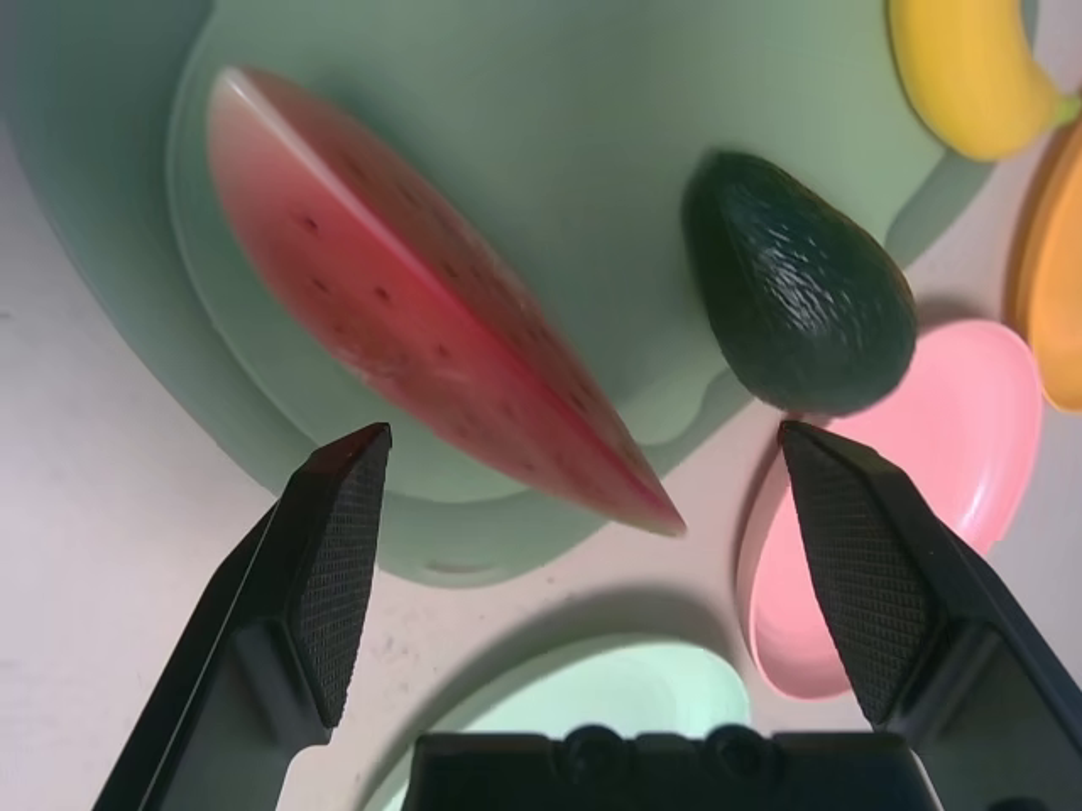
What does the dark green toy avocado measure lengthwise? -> 8 centimetres
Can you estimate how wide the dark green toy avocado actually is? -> 6 centimetres
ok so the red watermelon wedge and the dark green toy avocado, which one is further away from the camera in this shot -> the dark green toy avocado
